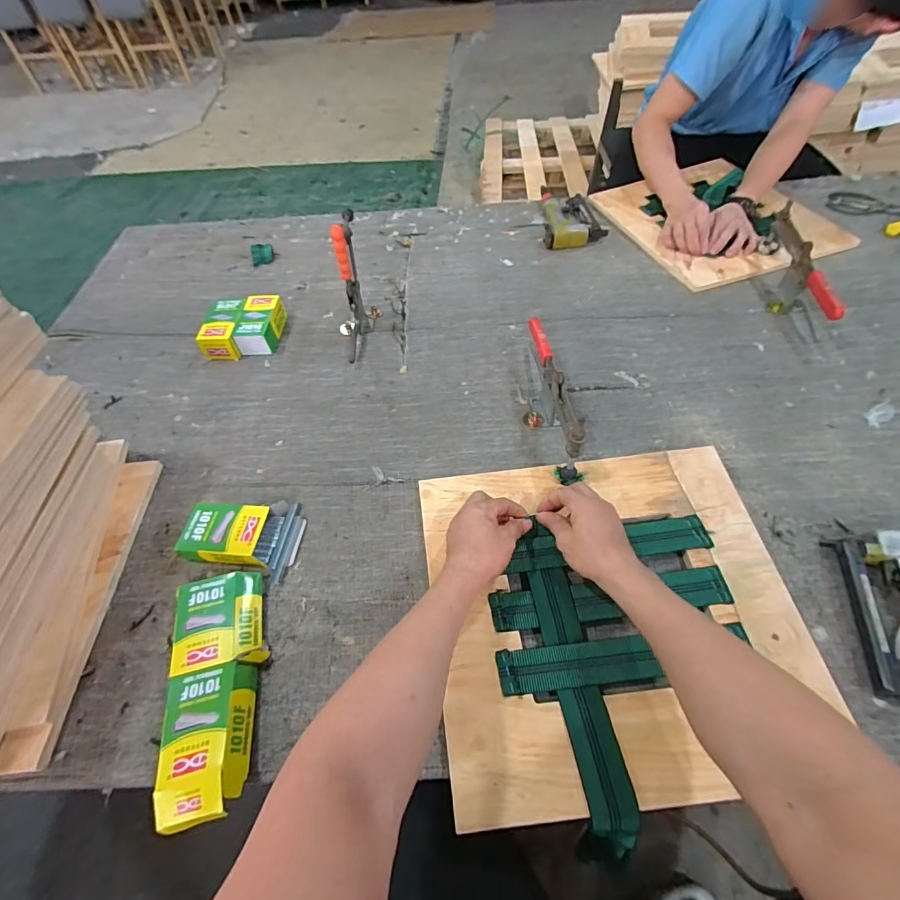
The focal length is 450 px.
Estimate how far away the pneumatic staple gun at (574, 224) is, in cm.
106.6
